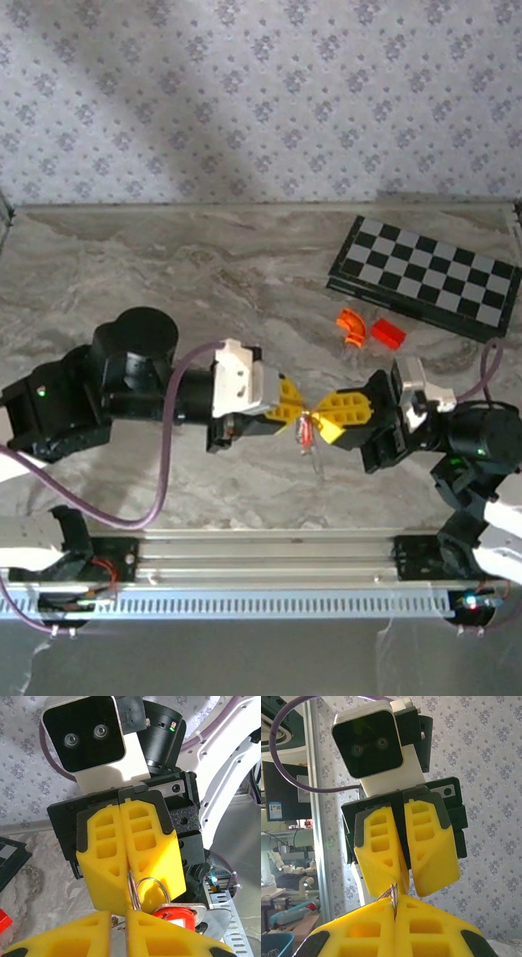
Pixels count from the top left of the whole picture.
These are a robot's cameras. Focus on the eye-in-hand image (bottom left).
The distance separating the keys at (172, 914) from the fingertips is 0.03 m.
